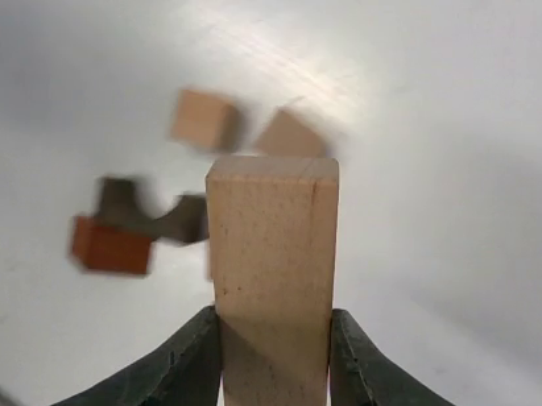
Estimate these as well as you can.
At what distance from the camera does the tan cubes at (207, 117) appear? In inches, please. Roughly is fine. 11 inches.
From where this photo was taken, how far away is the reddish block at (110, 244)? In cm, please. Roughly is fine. 31 centimeters.
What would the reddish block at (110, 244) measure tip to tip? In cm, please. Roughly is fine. 5 centimeters.
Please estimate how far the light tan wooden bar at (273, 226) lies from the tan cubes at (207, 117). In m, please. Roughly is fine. 0.18 meters.
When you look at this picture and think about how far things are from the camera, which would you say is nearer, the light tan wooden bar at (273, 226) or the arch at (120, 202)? The light tan wooden bar.
